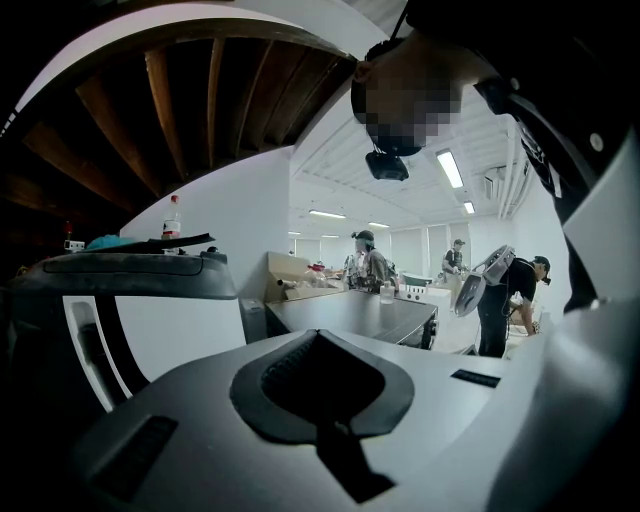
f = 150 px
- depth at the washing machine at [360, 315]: 53 cm.
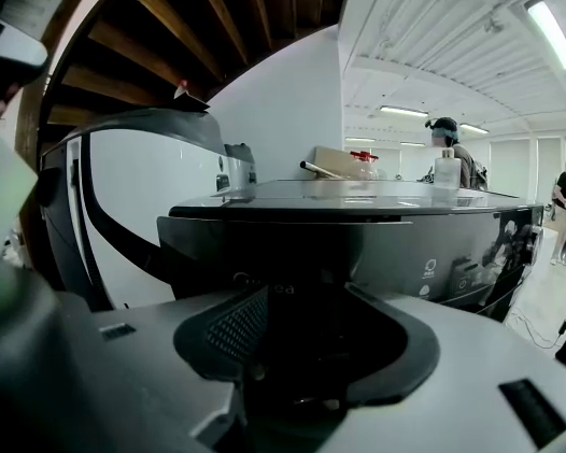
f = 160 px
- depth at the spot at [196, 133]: 36 cm.
